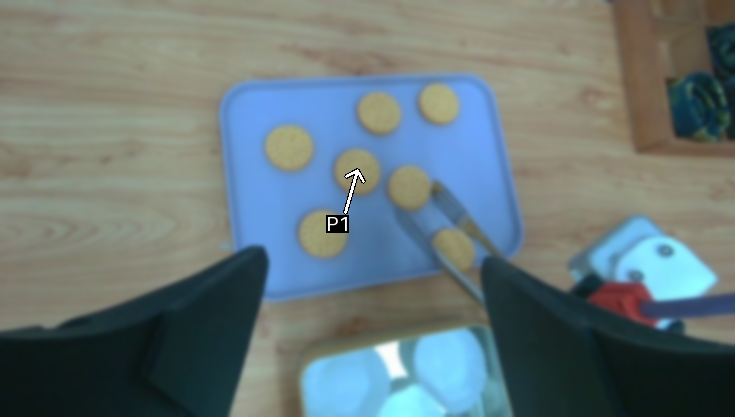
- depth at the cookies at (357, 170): 39.3 cm
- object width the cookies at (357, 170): 4.8 cm
